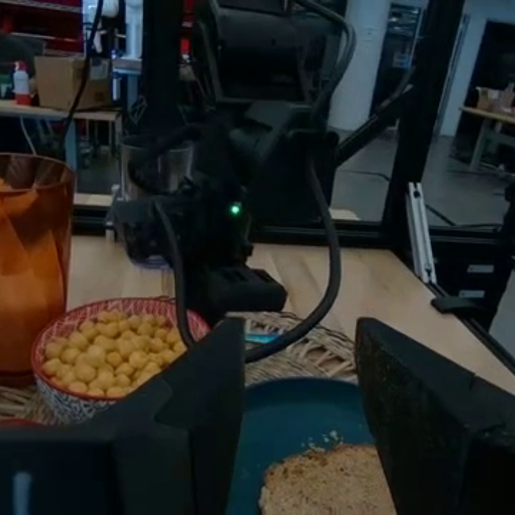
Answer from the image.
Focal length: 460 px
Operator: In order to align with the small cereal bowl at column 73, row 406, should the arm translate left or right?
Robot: Left, as far as I can tell.
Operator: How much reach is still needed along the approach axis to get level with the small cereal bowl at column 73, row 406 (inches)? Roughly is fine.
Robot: Still 5in.
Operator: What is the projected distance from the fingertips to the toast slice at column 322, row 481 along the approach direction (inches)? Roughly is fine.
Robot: The toast slice at column 322, row 481 is 5in ahead.
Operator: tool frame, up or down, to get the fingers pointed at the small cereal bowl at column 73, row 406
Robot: Go down.
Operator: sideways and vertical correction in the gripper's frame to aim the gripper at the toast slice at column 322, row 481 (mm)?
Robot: It's 23mm to the right and 163mm down in the gripper's frame.
